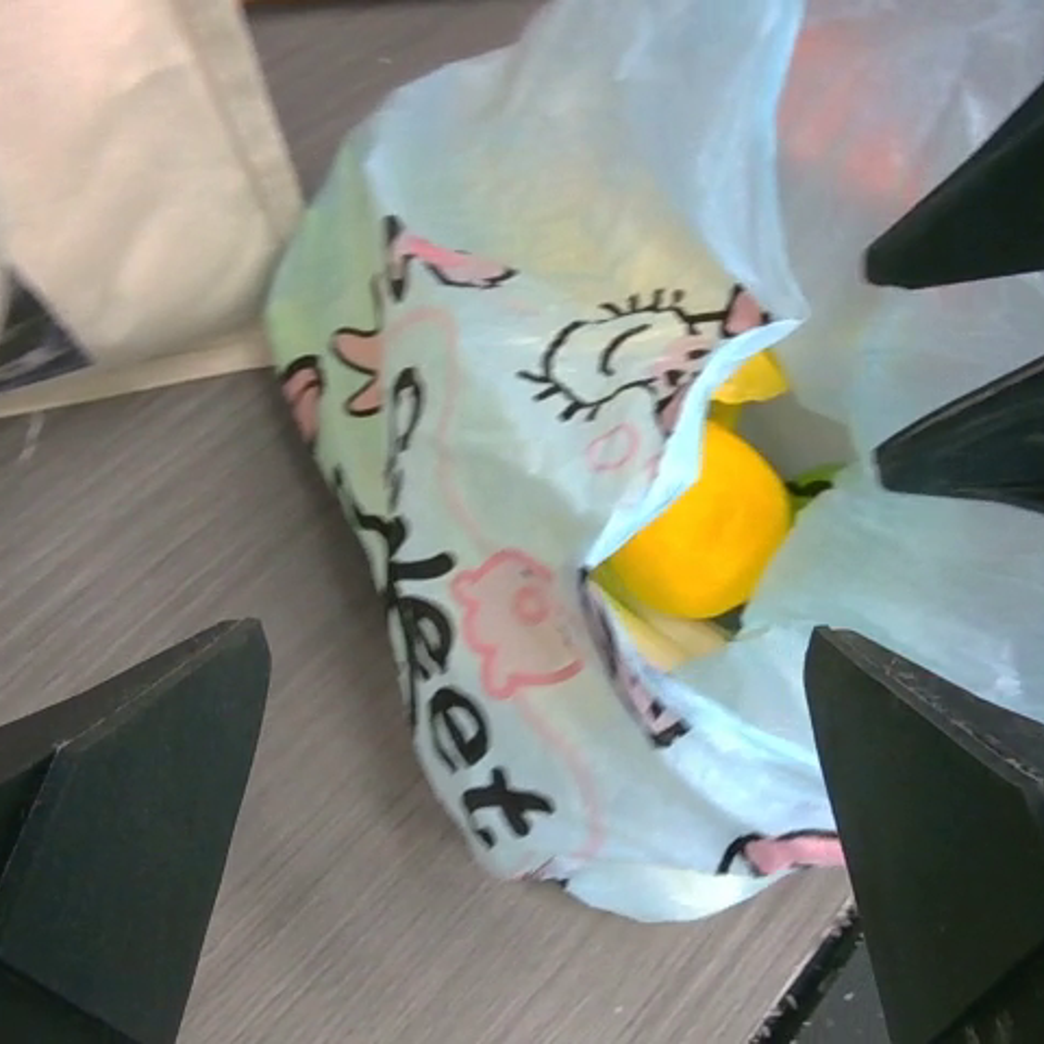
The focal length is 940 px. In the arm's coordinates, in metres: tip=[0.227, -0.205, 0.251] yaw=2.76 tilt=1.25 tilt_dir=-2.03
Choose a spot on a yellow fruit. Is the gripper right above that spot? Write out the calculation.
Yellow fruit: pixel (688, 566)
Going straight down, the gripper lands at: (459, 728)
Gap right in the image ≈ 0.091 m
Gap up in the image ≈ 0.071 m
Image right, in the arm's axes = (cos(yaw), sin(yaw)) = (cos(2.76), sin(2.76)) = (-0.928, 0.372)
Image up, in the arm's axes = (-sin(yaw), cos(yaw)) = (-0.372, -0.928)
Move = gap right · image right + gap up · image up = 0.091 · (-0.928, 0.372) + 0.071 · (-0.372, -0.928) = (-0.111, -0.032) m
Target = tip + move = (0.227, -0.205) + (-0.111, -0.032) = (0.116, -0.237) m
Distance to move = √((-0.111)² + (-0.032)²) = 0.116 m
Lined up (within 0.02 m)? 0.116 ≥ 0.02, so no
